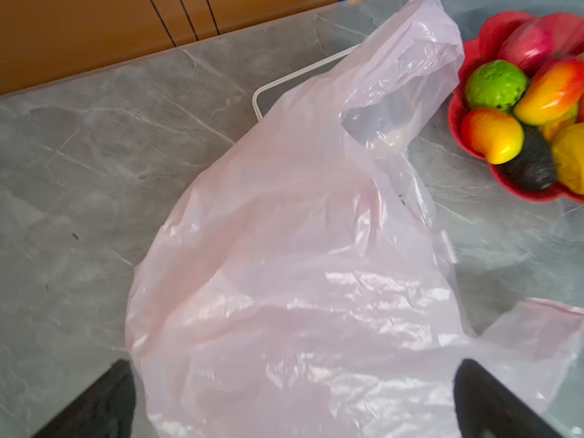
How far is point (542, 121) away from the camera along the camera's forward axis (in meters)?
0.375

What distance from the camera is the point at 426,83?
0.948 feet

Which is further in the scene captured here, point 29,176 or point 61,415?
point 29,176

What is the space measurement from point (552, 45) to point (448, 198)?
0.216 metres

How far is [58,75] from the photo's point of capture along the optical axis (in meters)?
0.510

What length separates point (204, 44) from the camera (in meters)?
0.492

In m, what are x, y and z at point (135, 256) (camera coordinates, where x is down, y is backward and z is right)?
(0.043, -0.431, -0.201)

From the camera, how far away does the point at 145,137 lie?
0.465 meters

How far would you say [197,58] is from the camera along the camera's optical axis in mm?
487

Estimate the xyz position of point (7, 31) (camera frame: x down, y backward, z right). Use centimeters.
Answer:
(-23.2, -42.2, -37.4)

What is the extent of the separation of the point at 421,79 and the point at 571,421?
1.245 ft

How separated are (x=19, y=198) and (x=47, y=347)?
19.2 cm

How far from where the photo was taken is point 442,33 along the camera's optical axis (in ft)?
0.844

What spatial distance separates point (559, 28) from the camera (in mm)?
419

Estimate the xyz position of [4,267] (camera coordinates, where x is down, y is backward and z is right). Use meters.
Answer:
(0.058, -0.438, -0.372)

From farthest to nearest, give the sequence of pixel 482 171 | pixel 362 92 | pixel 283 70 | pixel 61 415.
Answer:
pixel 283 70 → pixel 482 171 → pixel 362 92 → pixel 61 415

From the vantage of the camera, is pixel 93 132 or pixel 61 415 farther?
pixel 93 132

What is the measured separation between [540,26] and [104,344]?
2.116ft

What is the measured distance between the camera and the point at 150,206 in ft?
1.456

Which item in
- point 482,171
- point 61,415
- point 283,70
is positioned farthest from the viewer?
point 283,70

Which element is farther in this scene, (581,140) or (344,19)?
(344,19)

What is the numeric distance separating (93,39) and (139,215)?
25.8 cm

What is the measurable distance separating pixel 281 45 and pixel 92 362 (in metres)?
0.466
